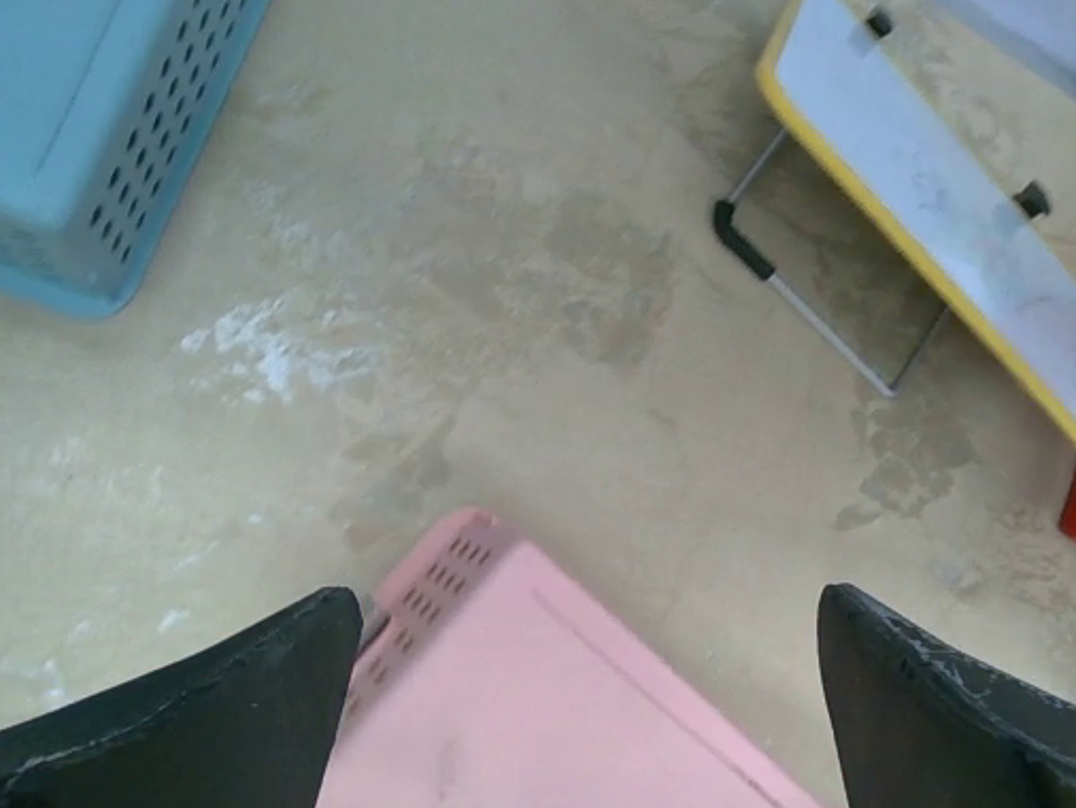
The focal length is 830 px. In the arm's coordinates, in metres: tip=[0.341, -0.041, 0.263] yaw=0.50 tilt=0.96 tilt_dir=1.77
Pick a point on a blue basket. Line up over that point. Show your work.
Blue basket: at (90, 58)
Going straight down, the gripper lands at: (390, 554)
Offset right in the picture: about -0.110 m
Offset up in the picture: about 0.162 m
Picture right, in the arm's axes = (cos(yaw), sin(yaw)) = (cos(0.50), sin(0.50)) = (0.878, 0.479)
Picture up, in the arm's axes = (-sin(yaw), cos(yaw)) = (-0.479, 0.878)
Move = offset right * picture right + offset up * picture up = -0.110 * (0.878, 0.479) + 0.162 * (-0.479, 0.878) = (-0.174, 0.090) m
Target = tip + move = (0.341, -0.041) + (-0.174, 0.090) = (0.167, 0.049) m
Distance to move = sqrt((-0.174)^2 + 0.090^2) = 0.196 m
Already lined up (within 0.02 m)? 0.196 >= 0.02, so no
